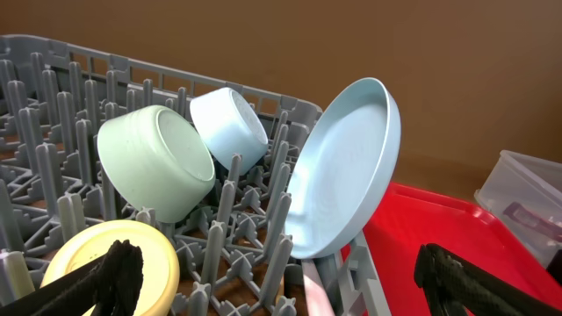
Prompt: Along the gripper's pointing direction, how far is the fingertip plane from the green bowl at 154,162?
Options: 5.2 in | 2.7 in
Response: 5.2 in

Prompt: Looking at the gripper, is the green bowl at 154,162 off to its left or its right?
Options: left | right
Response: left

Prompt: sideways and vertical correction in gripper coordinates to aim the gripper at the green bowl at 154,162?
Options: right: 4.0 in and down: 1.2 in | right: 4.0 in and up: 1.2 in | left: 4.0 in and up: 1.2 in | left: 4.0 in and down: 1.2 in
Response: left: 4.0 in and down: 1.2 in

